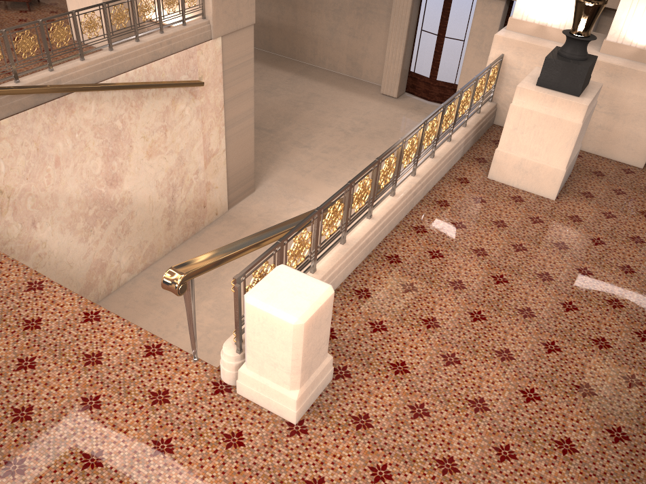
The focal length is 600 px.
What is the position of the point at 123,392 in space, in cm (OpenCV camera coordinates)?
(-123, 93, 363)

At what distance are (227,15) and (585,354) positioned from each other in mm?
7076

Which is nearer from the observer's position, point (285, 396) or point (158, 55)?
point (285, 396)

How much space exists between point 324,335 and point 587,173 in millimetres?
4296

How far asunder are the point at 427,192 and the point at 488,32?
30.2 feet

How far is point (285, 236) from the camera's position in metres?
3.75

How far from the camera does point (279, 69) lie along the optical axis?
1644cm

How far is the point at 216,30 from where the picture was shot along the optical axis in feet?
29.3

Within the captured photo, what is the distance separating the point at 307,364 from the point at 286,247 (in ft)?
2.61

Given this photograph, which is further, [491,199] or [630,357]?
[491,199]

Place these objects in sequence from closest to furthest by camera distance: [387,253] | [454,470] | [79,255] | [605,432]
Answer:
[454,470] < [605,432] < [387,253] < [79,255]

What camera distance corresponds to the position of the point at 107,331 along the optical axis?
4.05 m

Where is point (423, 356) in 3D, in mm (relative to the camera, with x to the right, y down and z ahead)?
(692, 792, 4065)

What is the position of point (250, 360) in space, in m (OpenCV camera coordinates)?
(-0.43, 0.70, 3.48)

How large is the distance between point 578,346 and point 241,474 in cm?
259

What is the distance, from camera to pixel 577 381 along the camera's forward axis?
3978mm

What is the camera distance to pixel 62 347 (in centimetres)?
390

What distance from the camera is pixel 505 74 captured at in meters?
6.98

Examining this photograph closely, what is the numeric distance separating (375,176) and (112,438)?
268cm

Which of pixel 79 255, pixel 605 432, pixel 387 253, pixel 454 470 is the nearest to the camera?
pixel 454 470

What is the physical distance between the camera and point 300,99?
1495 cm

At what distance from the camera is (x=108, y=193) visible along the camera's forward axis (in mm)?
8090

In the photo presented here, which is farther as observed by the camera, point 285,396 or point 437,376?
point 437,376
